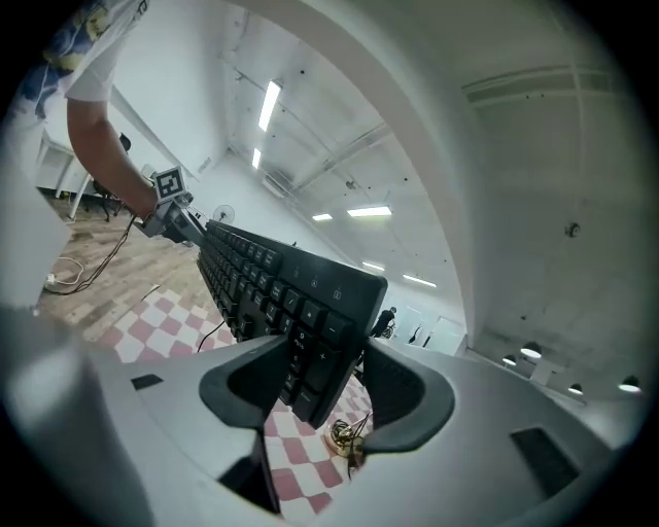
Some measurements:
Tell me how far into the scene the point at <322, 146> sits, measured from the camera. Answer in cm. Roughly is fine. 300cm
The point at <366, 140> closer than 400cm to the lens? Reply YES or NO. YES
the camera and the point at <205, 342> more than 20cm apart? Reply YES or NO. YES
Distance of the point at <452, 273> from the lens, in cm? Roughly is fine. 445cm
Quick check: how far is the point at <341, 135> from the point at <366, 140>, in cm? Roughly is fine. 51cm
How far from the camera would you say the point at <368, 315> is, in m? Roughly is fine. 0.08m
